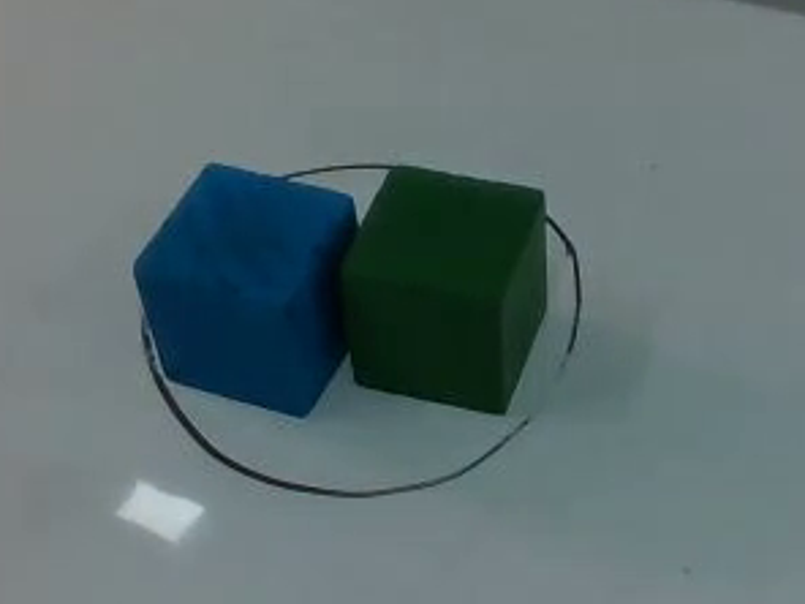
**Question:** If the camera image were flipped horizontally, on which side of the green cube @ <444, 262> would the blue cube @ <240, 273> appear, left or right?
**Answer:** Right.

**Question:** To increase the gap between the blue cube @ <240, 273> and the green cube @ <444, 262> by moving only the blue cube @ <240, 273>, do I sweep it left or right in the image?
**Answer:** Left.

